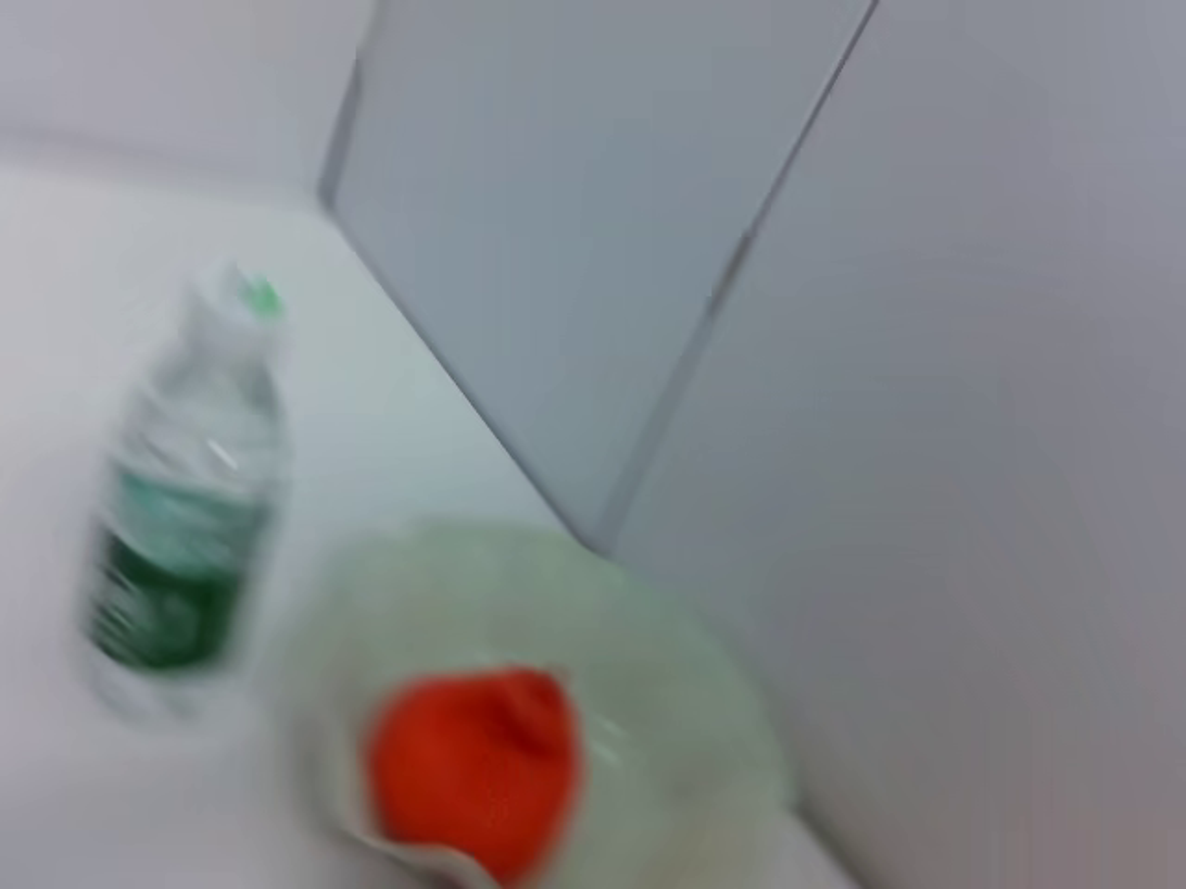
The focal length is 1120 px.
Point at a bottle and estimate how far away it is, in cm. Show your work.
Location: (199, 454)
Edges: (111, 466), (272, 518)
Apparent span = sqrt((272 - 111)**2 + (518 - 466)**2) = 169 px
Physical span ~ 6.1 cm
Distance = focal length * physical span / apparent span = 1120 * 6.1 / 169 = 40.4 cm
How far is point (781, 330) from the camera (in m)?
0.566
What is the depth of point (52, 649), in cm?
48.9
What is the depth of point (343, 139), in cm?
89.2
